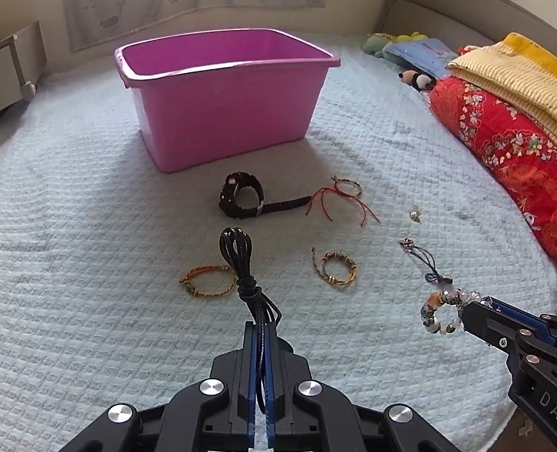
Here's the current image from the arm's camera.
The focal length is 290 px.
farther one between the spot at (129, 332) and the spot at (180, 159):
the spot at (180, 159)
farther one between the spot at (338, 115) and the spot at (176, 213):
the spot at (338, 115)
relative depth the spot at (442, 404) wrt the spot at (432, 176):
-30.9 centimeters
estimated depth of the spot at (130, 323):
29.6 centimeters
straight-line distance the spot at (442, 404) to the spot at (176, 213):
45.5 centimeters
